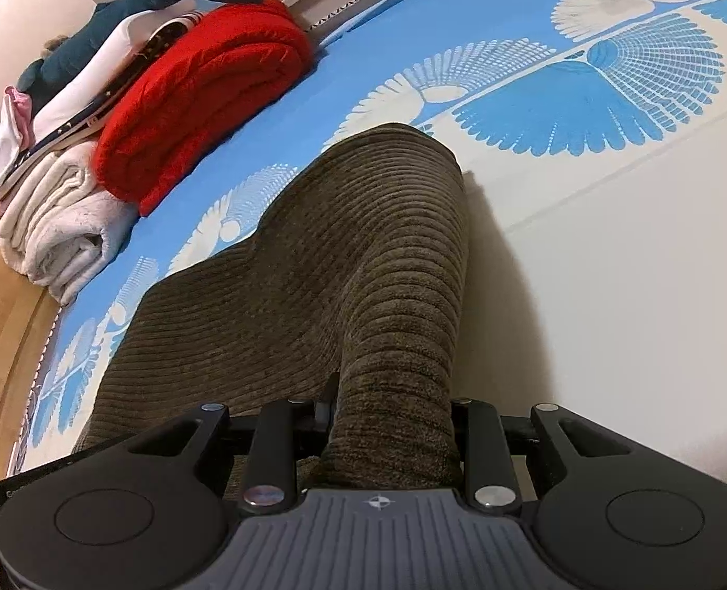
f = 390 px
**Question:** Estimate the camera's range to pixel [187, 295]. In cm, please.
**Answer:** 27.0

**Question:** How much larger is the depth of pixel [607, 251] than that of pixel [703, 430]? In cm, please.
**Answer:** 7.0

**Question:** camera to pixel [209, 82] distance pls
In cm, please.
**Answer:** 66.6

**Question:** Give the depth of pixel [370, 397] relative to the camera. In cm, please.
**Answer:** 10.0

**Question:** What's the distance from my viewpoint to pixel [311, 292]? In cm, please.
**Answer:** 20.1

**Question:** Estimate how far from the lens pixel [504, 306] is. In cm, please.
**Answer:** 19.8

